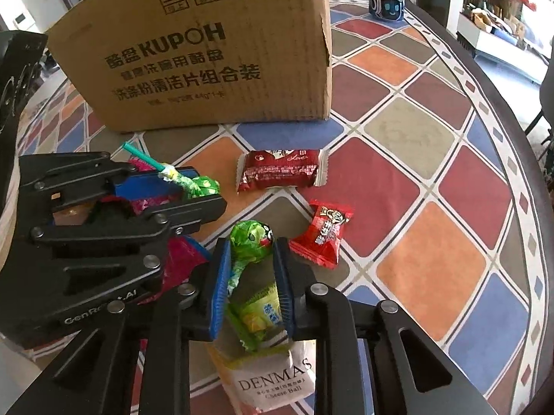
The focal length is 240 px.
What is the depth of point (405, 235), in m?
0.119
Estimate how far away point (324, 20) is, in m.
0.105
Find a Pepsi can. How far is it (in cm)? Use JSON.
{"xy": [392, 6], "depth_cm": 23.9}
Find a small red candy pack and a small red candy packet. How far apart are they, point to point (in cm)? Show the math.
Small red candy pack: pixel (317, 244), depth ≈ 11.6 cm
Small red candy packet: pixel (262, 170), depth ≈ 14.5 cm
Difference in the image plane ≈ 4.8 cm
Depth difference = 14.5 - 11.6 = 2.9 cm
Total distance = sqrt(difference in the image plane^2 + depth difference^2) = sqrt(4.8^2 + 2.9^2) = 5.6 cm
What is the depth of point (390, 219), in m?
0.126
